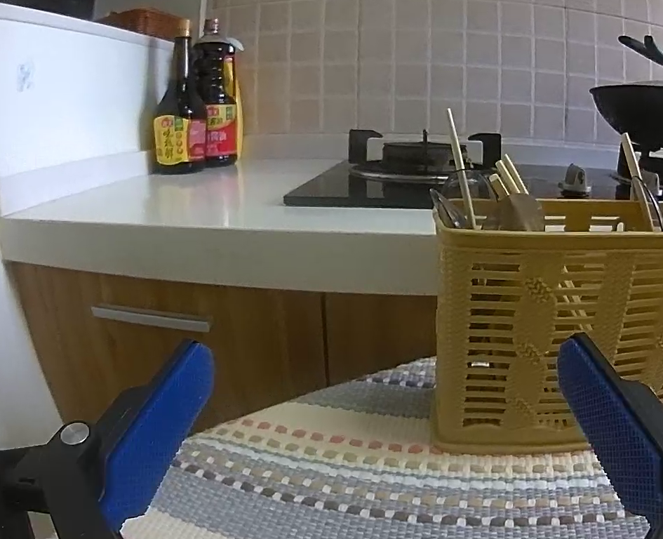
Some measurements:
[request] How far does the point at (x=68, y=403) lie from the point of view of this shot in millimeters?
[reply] 489
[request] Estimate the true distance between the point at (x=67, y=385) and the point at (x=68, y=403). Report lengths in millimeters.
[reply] 37
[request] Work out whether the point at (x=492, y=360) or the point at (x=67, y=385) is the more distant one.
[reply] point at (x=67, y=385)
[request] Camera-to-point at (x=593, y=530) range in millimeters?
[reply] 166
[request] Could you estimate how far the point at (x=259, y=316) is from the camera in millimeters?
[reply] 377
